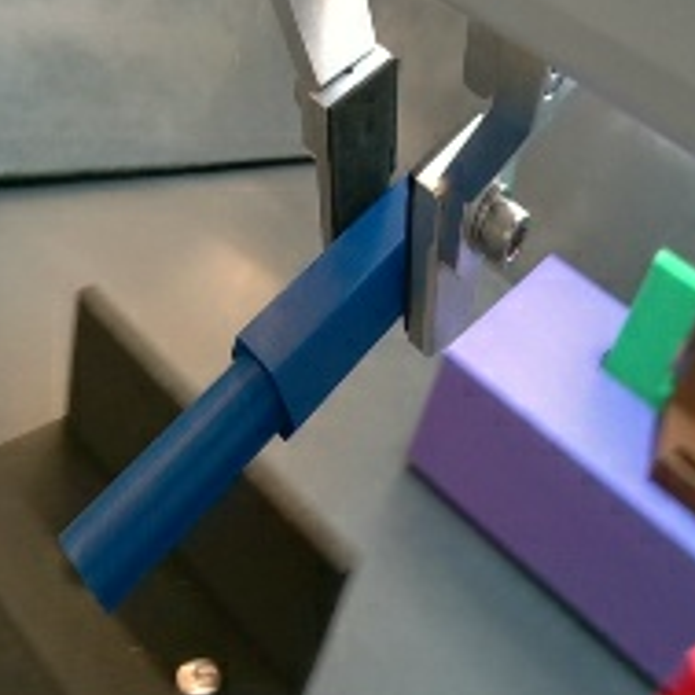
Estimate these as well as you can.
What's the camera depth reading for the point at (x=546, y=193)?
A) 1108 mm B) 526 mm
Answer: B
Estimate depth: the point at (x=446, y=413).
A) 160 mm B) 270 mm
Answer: B
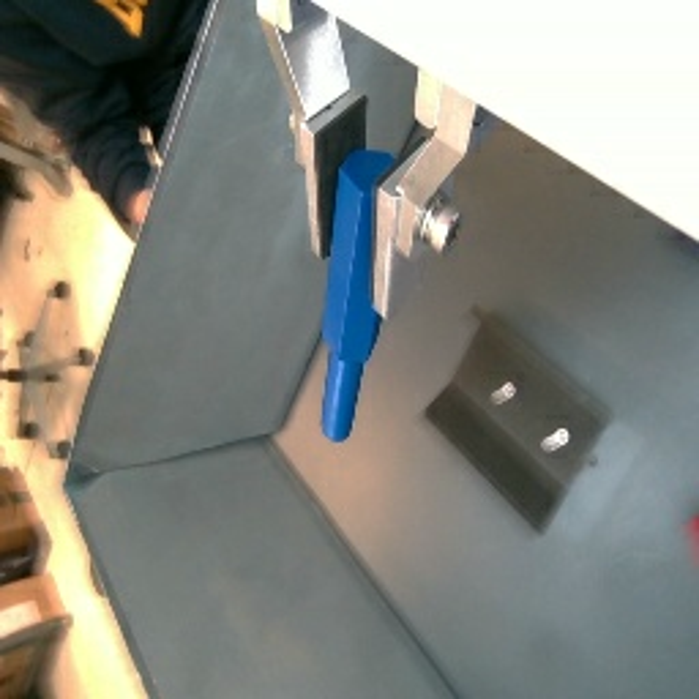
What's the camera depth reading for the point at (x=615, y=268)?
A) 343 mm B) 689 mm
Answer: A
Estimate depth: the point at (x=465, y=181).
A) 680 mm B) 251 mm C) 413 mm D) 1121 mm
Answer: C
